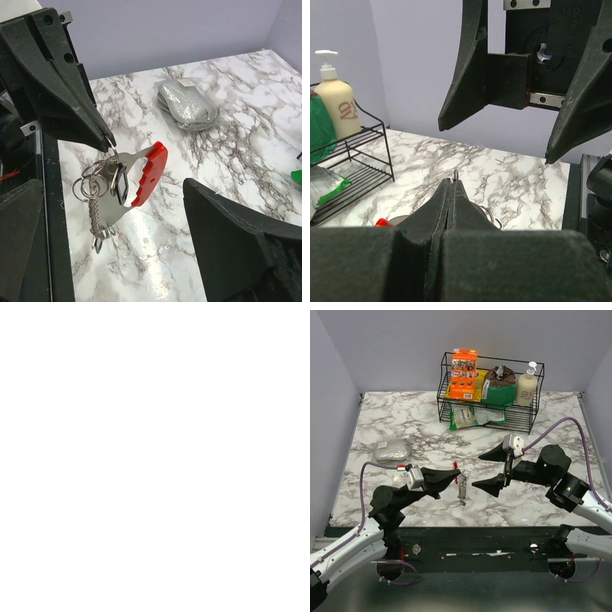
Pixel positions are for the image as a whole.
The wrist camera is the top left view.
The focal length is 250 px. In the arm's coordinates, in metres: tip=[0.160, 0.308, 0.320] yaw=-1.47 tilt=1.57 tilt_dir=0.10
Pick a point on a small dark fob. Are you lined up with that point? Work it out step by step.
Small dark fob: pixel (121, 183)
Going straight down, the gripper lands at: (120, 290)
Error right in the picture ≈ 0.006 m
Error up in the picture ≈ 0.028 m
Picture right, in the arm's axes = (cos(yaw), sin(yaw)) = (cos(-1.47), sin(-1.47)) = (0.101, -0.995)
Picture up, in the arm's axes = (-sin(yaw), cos(yaw)) = (0.995, 0.101)
Move = error right × picture right + error up × picture up = 0.006 × (0.101, -0.995) + 0.028 × (0.995, 0.101) = (0.028, -0.003) m
Goal = tip + move = (0.160, 0.308) + (0.028, -0.003) = (0.188, 0.305) m
Length of the move = √(0.028² + (-0.003)²) = 0.028 m
Lined up (within 0.02 m)? 0.028 ≥ 0.02, so no
